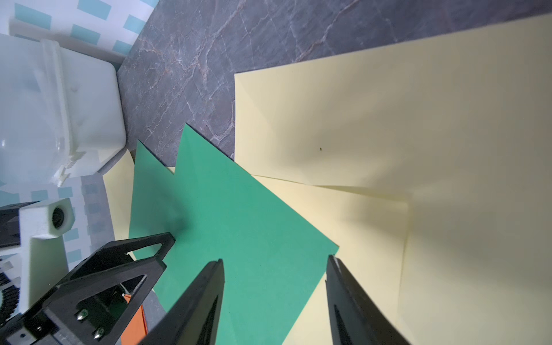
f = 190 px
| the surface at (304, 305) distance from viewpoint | 14.3 cm |
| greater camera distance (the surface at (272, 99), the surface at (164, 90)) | the surface at (164, 90) |
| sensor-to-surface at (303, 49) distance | 12.8 cm |
